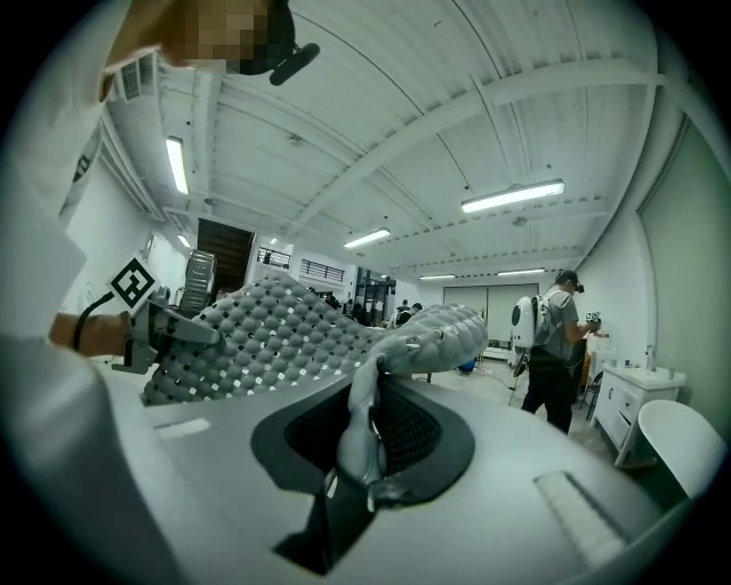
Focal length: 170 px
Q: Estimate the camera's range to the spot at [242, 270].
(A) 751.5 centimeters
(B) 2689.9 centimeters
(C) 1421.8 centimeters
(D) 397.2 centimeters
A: (D) 397.2 centimeters
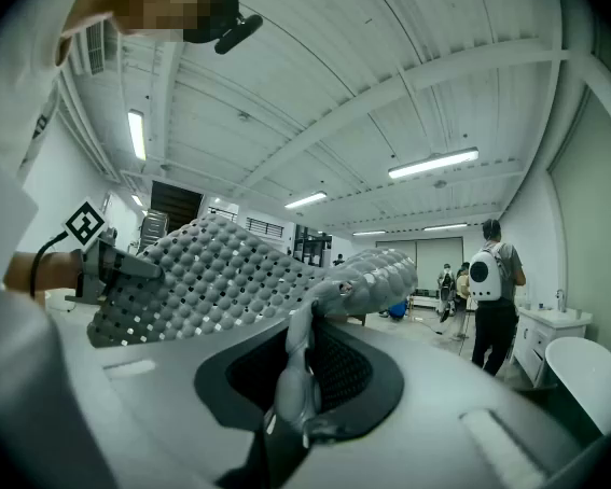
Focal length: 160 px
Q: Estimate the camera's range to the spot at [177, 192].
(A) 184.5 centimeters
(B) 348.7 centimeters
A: (B) 348.7 centimeters
